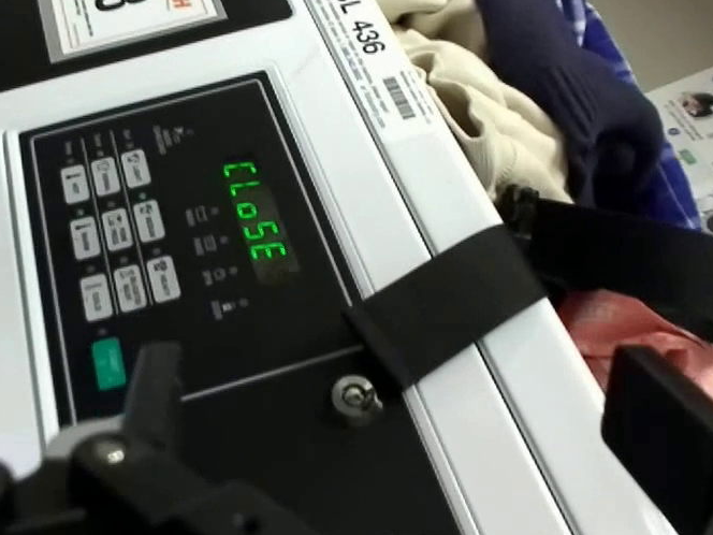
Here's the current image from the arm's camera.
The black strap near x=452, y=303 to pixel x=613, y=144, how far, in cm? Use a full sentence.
The direct distance between the black strap near x=452, y=303 and pixel x=613, y=144 works out to 29.7 cm.

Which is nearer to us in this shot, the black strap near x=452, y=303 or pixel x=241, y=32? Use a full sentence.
Between the black strap near x=452, y=303 and pixel x=241, y=32, the one more in the foreground is the black strap near x=452, y=303.

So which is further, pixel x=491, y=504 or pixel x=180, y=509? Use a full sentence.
From the camera's viewpoint, the farther of pixel x=491, y=504 and pixel x=180, y=509 is pixel x=491, y=504.

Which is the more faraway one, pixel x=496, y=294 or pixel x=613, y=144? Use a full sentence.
Looking at pixel x=496, y=294 and pixel x=613, y=144, the one further back is pixel x=613, y=144.

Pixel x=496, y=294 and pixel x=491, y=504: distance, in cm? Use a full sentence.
The Euclidean distance from pixel x=496, y=294 to pixel x=491, y=504 measures 8.8 cm.

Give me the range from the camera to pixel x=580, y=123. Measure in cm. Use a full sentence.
In this image, the depth of pixel x=580, y=123 is roughly 52.8 cm.

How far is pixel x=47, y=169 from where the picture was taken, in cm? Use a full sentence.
The distance from the camera to pixel x=47, y=169 is 38.4 cm.

